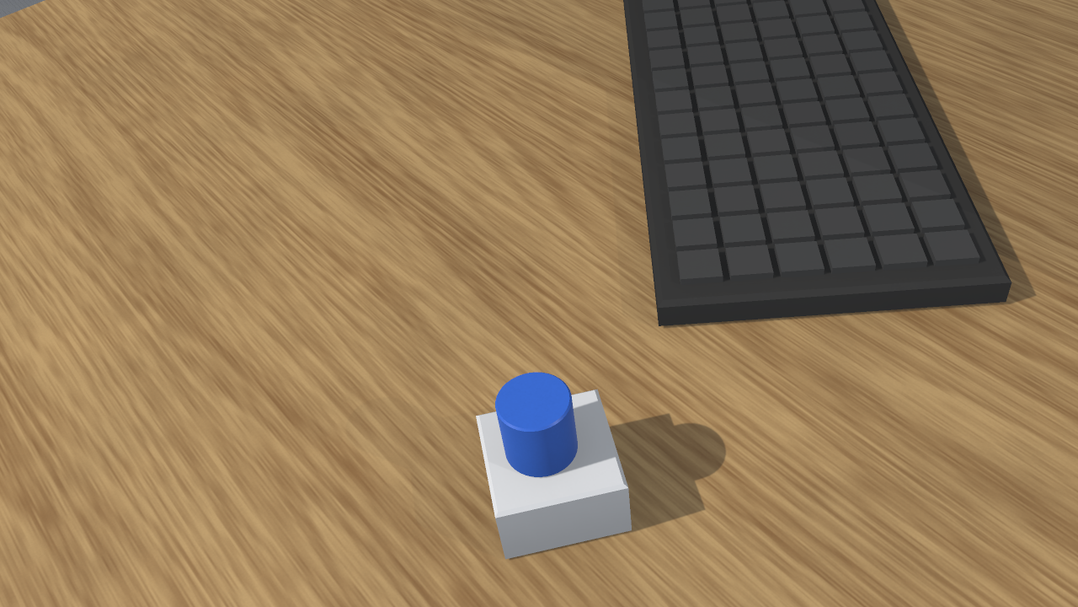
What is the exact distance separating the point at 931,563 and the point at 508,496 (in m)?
0.131

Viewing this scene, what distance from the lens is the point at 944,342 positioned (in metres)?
0.367

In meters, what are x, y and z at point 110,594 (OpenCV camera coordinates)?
(-0.141, 0.096, 0.329)

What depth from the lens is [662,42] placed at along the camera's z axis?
506 millimetres

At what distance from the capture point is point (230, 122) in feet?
1.732

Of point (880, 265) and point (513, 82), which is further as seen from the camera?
point (513, 82)

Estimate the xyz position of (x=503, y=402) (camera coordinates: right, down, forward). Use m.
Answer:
(-0.011, 0.030, 0.304)

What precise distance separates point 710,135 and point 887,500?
0.188 metres

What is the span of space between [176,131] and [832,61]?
336mm

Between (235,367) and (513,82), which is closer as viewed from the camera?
(235,367)

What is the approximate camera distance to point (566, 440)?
30.5 centimetres

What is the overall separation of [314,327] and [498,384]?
86 millimetres

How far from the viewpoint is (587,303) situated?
40.2cm

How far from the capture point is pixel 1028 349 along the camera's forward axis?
36.0cm

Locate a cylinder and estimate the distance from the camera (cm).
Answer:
(537,424), 29.6 cm

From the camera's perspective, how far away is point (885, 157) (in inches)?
16.56

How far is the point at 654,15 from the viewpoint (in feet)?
1.725

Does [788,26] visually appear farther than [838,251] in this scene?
Yes
